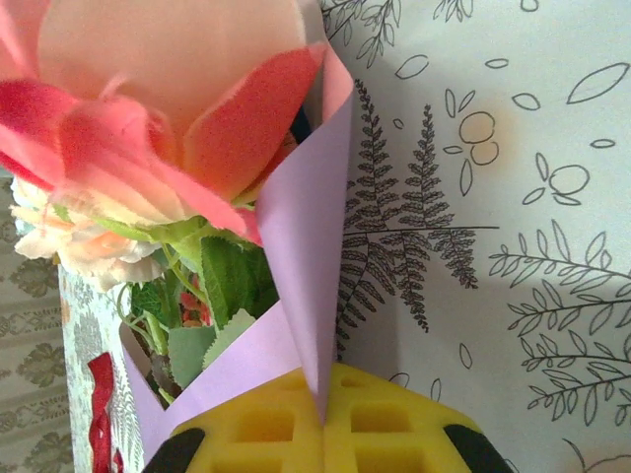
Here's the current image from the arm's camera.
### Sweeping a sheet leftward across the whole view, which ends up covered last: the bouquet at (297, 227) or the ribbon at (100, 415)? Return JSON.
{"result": "the ribbon"}

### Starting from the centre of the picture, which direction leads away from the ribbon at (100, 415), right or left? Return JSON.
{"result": "right"}

